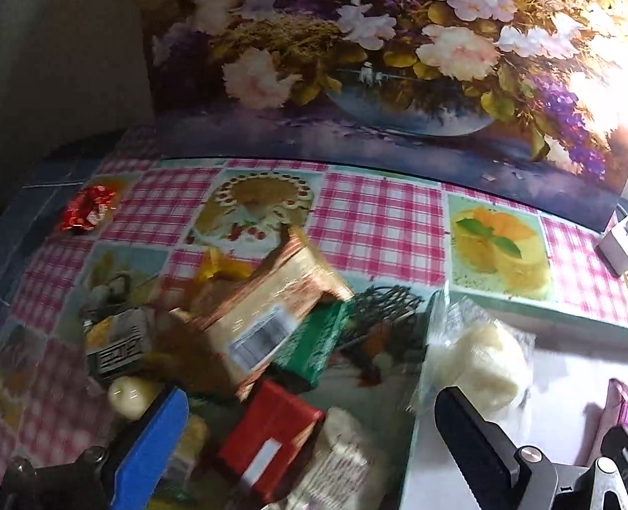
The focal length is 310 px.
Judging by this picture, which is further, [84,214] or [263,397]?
[84,214]

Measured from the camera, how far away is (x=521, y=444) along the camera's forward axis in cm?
15.2

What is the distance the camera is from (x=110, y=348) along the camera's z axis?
7.64 inches

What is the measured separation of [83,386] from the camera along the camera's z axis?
0.200m

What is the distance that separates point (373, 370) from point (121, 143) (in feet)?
1.731

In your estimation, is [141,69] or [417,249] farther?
[141,69]

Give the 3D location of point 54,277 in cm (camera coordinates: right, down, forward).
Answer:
(-31.1, 1.3, 27.8)

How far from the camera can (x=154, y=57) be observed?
0.949ft

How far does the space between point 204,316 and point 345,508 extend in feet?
0.446

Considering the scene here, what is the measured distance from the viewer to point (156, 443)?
0.235ft

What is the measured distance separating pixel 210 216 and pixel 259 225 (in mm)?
56

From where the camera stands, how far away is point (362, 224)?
281 mm

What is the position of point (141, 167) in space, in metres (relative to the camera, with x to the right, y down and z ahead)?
(-0.242, -0.133, 0.383)

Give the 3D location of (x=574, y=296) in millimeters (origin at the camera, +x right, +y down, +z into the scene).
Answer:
(254, 28, 222)

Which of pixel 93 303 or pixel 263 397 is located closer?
pixel 263 397

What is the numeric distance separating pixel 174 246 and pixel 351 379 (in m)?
0.205

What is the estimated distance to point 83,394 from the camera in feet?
0.642

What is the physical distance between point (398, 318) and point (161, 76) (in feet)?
1.240

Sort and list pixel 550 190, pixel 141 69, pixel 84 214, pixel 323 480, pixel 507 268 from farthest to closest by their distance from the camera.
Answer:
pixel 141 69 > pixel 84 214 > pixel 550 190 > pixel 507 268 > pixel 323 480

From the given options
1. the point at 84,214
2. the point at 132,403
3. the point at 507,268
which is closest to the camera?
the point at 132,403

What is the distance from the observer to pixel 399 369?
0.201 meters

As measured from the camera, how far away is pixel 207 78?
30.1 centimetres

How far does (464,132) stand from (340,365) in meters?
0.254
